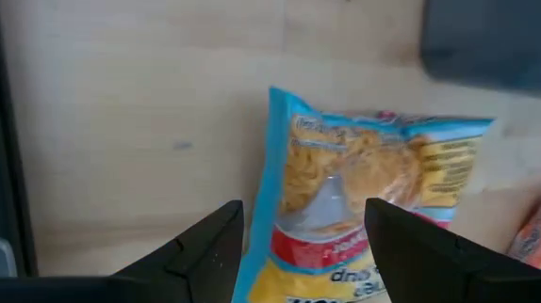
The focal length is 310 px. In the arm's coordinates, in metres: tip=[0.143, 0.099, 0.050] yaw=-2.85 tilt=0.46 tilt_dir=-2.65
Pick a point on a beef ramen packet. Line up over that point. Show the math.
Beef ramen packet: at (343, 160)
Spot straight below the gripper: (283, 194)
Error right in the image ≈ 0.024 m
Error up in the image ≈ 0.014 m
Image right, in the arm's axes = (cos(yaw), sin(yaw)) = (cos(-2.85), sin(-2.85)) = (-0.958, -0.287)
Image up, in the arm's axes = (-sin(yaw), cos(yaw)) = (0.287, -0.958)
Move = error right × image right + error up × image up = 0.024 × (-0.958, -0.287) + 0.014 × (0.287, -0.958) = (-0.019, -0.020) m
New position = tip + move = (0.143, 0.099) + (-0.019, -0.020) = (0.124, 0.079) m
Distance to move = √((-0.019)² + (-0.020)²) = 0.028 m
Already lined up (within 0.02 m)? 0.028 ≥ 0.02, so no
